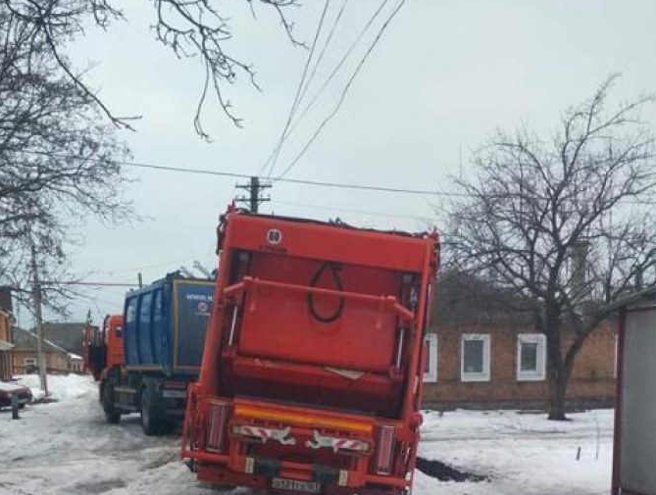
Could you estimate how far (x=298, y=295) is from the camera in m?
9.89

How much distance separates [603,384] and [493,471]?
74.0 feet

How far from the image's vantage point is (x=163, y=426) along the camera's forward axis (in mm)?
19423

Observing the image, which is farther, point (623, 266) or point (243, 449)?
point (623, 266)

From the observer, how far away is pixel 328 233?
9.92 metres

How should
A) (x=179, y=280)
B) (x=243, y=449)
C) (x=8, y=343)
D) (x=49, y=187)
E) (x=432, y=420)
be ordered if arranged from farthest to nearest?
1. (x=8, y=343)
2. (x=432, y=420)
3. (x=49, y=187)
4. (x=179, y=280)
5. (x=243, y=449)

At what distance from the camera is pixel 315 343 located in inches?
388

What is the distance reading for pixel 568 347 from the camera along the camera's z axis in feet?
110

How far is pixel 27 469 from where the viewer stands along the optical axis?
13.9m

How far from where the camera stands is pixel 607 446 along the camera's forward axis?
59.1 ft

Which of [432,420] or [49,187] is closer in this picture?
[49,187]

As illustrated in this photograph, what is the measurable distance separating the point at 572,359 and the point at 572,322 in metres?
1.01

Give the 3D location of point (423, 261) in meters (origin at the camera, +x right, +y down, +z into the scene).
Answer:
(1.08, 0.16, 9.88)

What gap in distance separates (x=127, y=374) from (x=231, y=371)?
12815mm

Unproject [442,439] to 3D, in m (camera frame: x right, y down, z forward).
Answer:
(2.62, 4.39, 19.94)

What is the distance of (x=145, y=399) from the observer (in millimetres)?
19899

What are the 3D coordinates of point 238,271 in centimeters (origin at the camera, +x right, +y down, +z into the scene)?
(-103, 27, 1000)

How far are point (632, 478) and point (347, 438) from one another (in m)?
3.75

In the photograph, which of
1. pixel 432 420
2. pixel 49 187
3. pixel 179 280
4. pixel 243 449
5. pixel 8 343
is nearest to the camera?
pixel 243 449

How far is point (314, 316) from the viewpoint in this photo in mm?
9884

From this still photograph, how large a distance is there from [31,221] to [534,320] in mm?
13962

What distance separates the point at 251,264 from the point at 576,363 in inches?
1066

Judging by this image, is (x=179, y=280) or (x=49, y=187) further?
(x=49, y=187)
